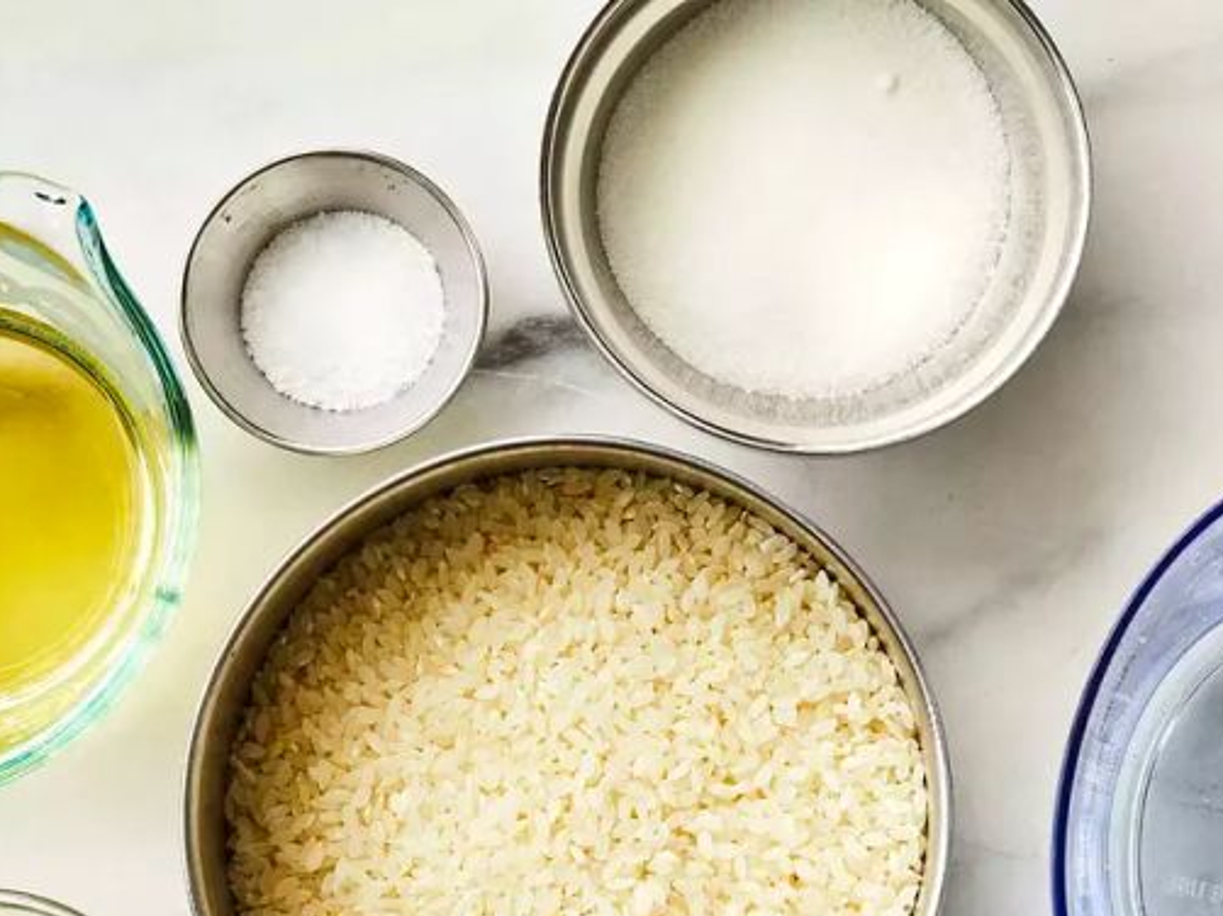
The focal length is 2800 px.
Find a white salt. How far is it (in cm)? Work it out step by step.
Location: (342, 310)
Edges: (249, 352), (437, 269)
Span in pixels = √((437 − 249)² + (352 − 269)²) = 206 px
Physical span ≈ 4.3 cm
Depth = focal length × physical span / span in pixels = 2800 × 4.3 / 206 = 58.4 cm
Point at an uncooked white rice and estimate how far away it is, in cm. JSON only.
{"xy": [578, 814], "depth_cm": 56.4}
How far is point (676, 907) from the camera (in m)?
0.565
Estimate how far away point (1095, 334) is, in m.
0.598
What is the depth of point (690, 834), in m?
0.566
